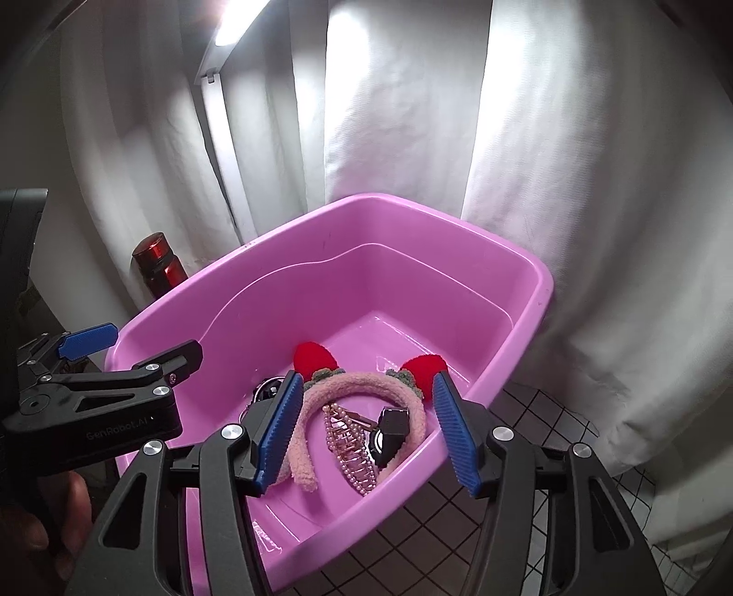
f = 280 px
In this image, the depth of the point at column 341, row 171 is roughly 11.7 in.
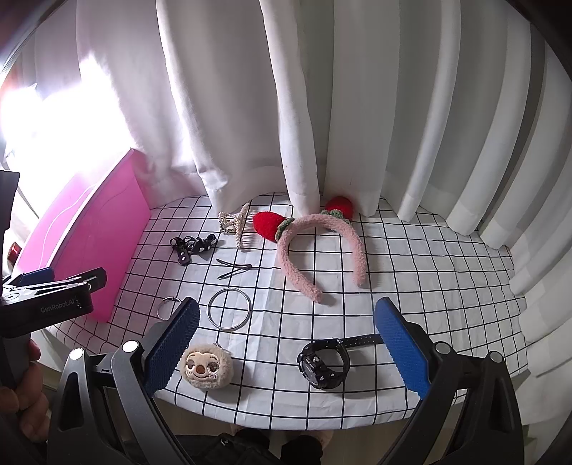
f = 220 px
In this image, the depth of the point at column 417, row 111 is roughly 10.7 in.
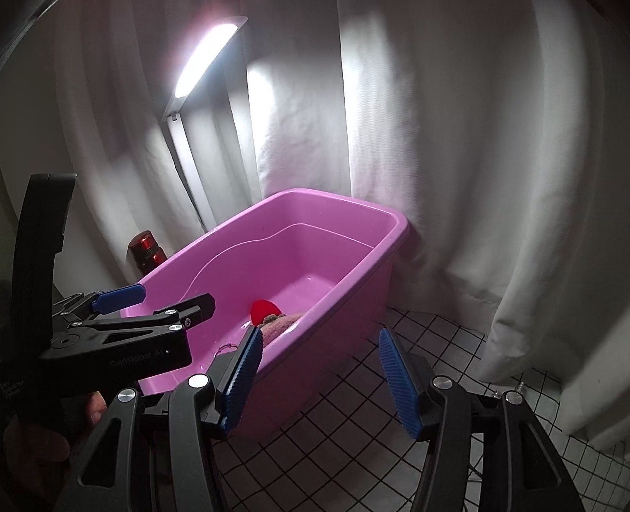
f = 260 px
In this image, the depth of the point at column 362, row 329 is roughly 14.0 in.
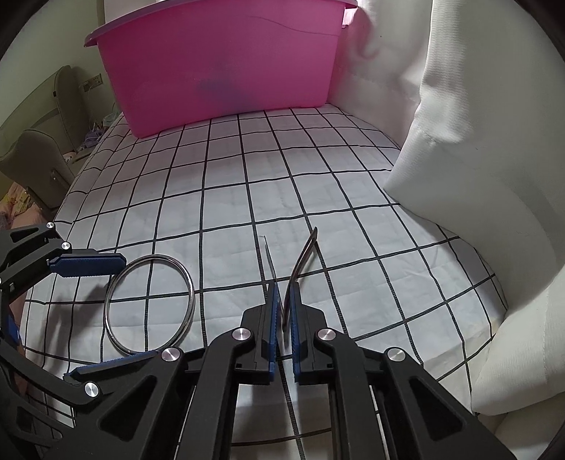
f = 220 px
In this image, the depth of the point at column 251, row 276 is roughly 5.3 in.
